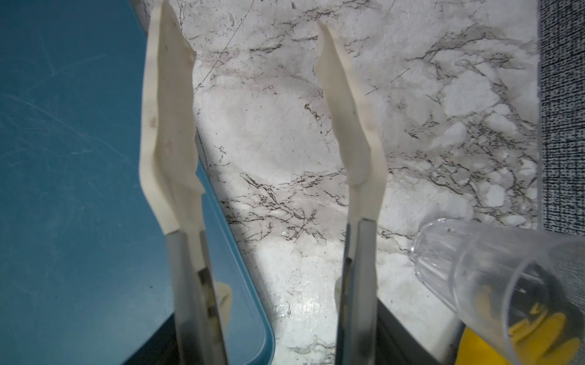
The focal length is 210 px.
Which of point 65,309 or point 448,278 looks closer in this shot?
point 448,278

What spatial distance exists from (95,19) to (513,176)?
0.411 m

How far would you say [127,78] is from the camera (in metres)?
0.175

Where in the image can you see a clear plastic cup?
(494, 274)

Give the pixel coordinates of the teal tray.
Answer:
(63, 158)

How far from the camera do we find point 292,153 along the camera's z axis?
7.51 inches

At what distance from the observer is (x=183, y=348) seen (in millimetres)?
59

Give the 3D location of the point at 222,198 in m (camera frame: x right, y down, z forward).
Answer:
(-0.056, 0.020, 0.187)

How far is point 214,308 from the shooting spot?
0.069 meters

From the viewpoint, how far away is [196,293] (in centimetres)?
6.0

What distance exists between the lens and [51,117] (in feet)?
0.563

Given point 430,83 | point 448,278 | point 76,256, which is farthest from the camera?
point 430,83

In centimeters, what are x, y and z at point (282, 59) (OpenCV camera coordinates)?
(-0.1, -10.0, 19.0)

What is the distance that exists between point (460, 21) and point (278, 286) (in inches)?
11.70

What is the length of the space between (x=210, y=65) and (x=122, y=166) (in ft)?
0.369

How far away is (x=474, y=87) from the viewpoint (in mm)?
201

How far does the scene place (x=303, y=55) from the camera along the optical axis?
0.626ft

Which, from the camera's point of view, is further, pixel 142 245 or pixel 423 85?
pixel 423 85

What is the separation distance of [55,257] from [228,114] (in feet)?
0.608
